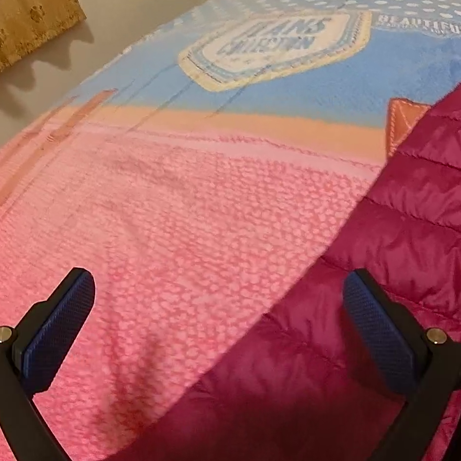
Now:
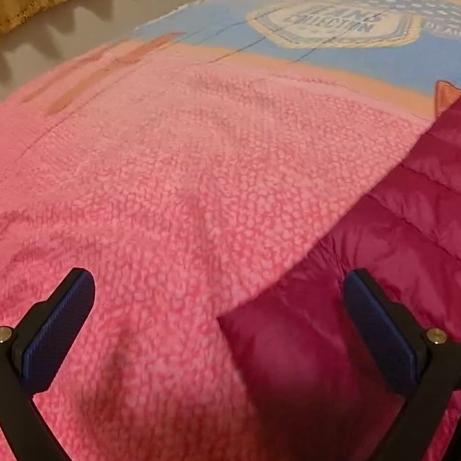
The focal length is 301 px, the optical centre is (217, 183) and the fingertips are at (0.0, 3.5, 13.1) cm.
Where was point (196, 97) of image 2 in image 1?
[110, 184]
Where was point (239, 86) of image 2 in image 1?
[150, 164]
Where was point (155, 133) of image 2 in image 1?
[71, 235]
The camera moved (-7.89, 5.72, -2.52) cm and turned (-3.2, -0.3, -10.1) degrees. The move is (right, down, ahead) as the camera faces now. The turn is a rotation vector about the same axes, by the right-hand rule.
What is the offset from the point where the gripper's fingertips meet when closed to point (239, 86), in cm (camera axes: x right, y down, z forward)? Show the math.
Match in image 1: (150, 164)
Lens distortion: small
Without the rotation = (150, 164) rotated by (3.2, 0.3, 10.1) degrees = (157, 136)
Shift in x = 157 - 239 = -82 px
Pixels from centre = 157 - 217 = -60 px
Depth = (focal length * move right - pixels from centre * move ahead) / shift = (301 * (-7.89) - (-60) * (-2.52)) / (-82) = (-2374.89 - 151.2) / (-82) = -2526.09 / (-82) = 30.8 cm
Right of the camera ~ 2.3 cm
Down from the camera ~ -10.3 cm
From the fingertips = (right, down, depth) - fingertips = (2.3, -10.3, 30.8) - (0.0, 3.5, 13.1) = (2.3, -13.8, 17.7) cm
Between the fingers? no
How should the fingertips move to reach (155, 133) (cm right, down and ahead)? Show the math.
Match in image 1: (71, 235)
Lens distortion: too large to triangulate
Estimated depth ~ 27.4 cm
Right of the camera ~ -5.8 cm
Down from the camera ~ -4.6 cm
From the fingertips = (right, down, depth) - fingertips = (-5.8, -4.6, 27.4) - (0.0, 3.5, 13.1) = (-5.8, -8.1, 14.3) cm
Between the fingers? no
